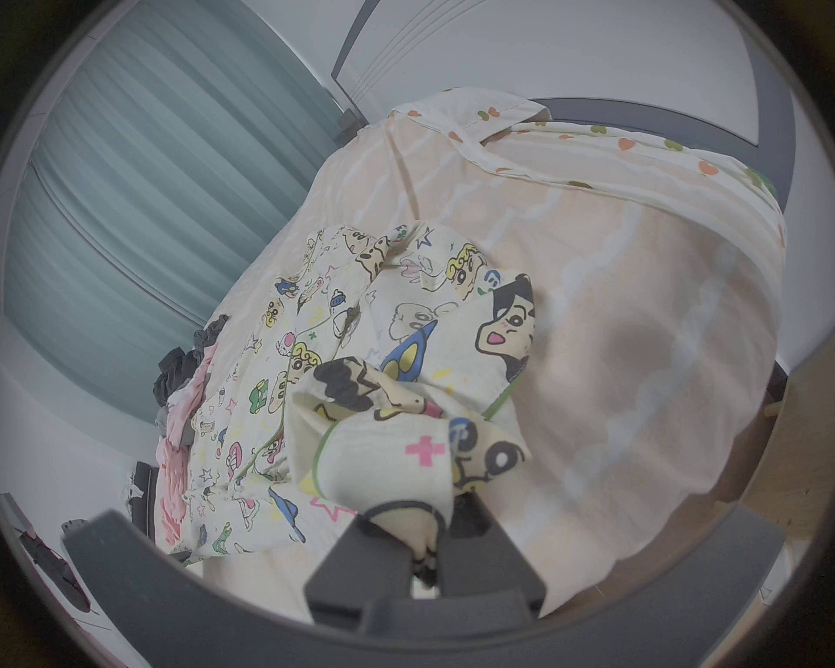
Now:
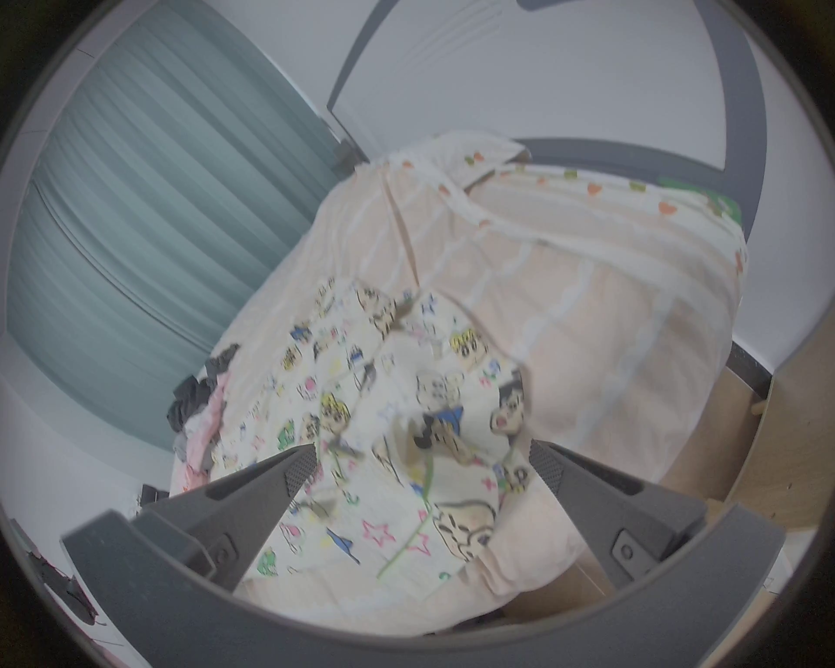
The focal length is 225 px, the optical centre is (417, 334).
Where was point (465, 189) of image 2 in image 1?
[479, 141]
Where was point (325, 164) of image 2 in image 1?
[328, 135]
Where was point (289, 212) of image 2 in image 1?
[290, 185]
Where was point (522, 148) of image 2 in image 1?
[541, 107]
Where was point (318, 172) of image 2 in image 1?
[320, 144]
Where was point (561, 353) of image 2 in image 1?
[613, 307]
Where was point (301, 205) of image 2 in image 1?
[302, 177]
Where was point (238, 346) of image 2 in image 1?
[227, 317]
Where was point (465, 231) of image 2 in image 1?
[480, 177]
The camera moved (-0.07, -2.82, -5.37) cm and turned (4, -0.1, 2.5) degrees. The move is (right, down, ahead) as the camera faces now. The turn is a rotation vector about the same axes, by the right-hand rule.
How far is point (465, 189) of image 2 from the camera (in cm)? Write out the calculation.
Same point in image 1: (479, 141)
Lens distortion: too large to triangulate
Estimated depth ≈ 37.9 cm
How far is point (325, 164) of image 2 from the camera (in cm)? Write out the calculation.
Same point in image 1: (328, 135)
Lens distortion: too large to triangulate
Estimated depth ≈ 122.2 cm
